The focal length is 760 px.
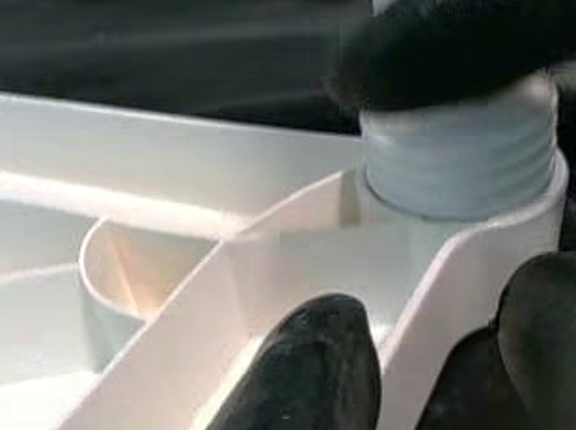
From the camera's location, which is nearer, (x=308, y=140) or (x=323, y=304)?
(x=323, y=304)

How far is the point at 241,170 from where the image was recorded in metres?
0.213

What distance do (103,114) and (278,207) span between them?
7.5cm

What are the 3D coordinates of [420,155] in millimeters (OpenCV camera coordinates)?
(29, -13, 162)

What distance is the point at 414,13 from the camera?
133 millimetres

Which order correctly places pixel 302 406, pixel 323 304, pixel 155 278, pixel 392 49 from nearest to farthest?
pixel 302 406 → pixel 323 304 → pixel 392 49 → pixel 155 278

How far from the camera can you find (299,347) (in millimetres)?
81

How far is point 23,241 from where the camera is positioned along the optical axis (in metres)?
0.220

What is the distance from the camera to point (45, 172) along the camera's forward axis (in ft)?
0.798

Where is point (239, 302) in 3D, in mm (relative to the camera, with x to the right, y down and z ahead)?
(-11, 20, 175)

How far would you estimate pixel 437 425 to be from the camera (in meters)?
0.159

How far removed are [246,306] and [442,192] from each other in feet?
0.170

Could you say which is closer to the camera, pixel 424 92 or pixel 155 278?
pixel 424 92

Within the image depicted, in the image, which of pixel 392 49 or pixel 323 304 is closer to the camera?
pixel 323 304

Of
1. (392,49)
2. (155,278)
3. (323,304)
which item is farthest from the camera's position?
(155,278)

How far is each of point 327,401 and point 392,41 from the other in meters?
0.083

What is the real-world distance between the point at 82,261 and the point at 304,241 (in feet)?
0.166

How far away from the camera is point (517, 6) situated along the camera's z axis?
125mm

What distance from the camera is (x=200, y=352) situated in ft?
0.536

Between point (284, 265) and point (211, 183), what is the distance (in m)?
0.052

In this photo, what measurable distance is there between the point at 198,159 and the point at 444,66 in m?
0.098

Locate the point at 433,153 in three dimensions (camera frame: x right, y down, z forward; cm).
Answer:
(3.1, -1.3, 16.0)

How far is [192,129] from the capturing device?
21.3cm
